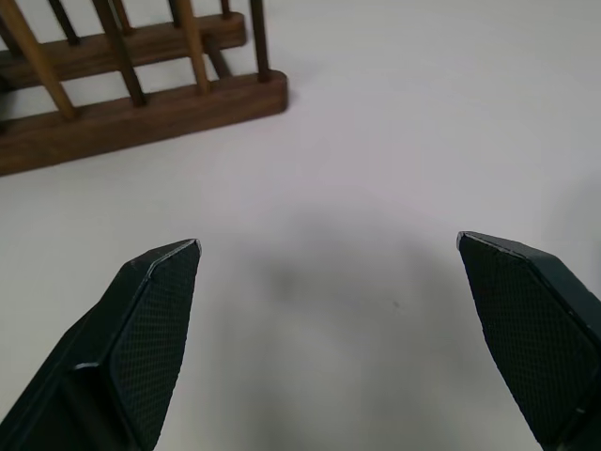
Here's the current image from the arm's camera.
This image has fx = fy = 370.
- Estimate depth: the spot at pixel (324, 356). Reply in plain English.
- From the viewpoint of this photo, the spot at pixel (324, 356) is 5.4 inches away.
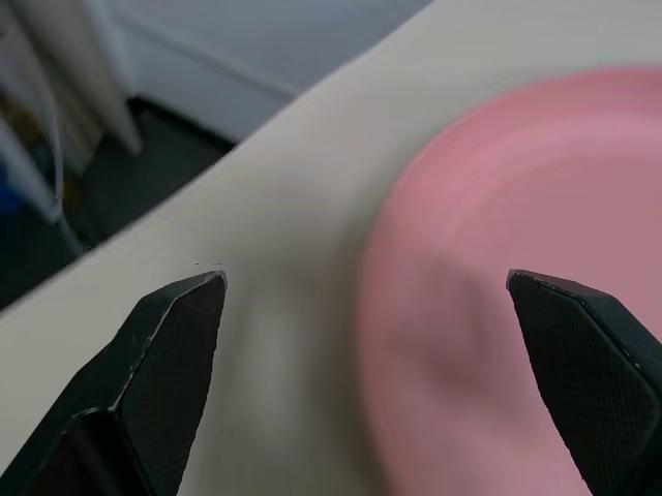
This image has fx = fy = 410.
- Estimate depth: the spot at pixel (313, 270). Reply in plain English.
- From the viewpoint of this photo, the spot at pixel (313, 270) is 5.8 inches away.
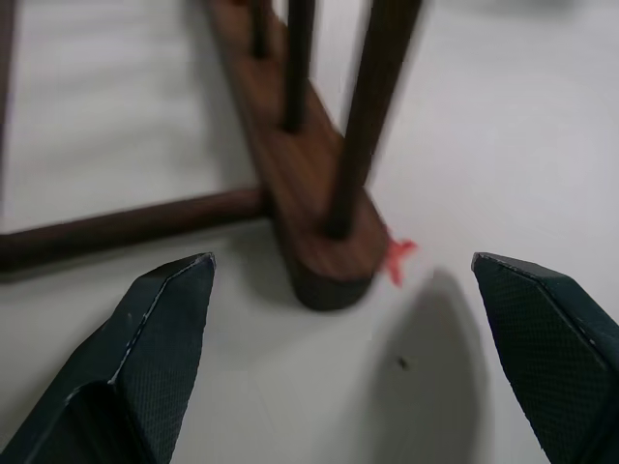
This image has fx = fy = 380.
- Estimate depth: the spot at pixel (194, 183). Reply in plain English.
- From the viewpoint of this photo, the spot at pixel (194, 183) is 4.9 inches away.
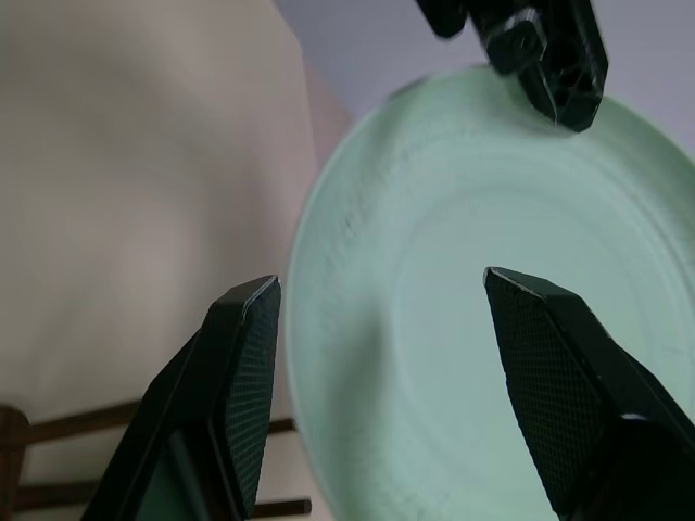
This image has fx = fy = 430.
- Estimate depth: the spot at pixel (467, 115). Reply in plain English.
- From the viewpoint of this photo, the spot at pixel (467, 115) is 6.5 inches away.
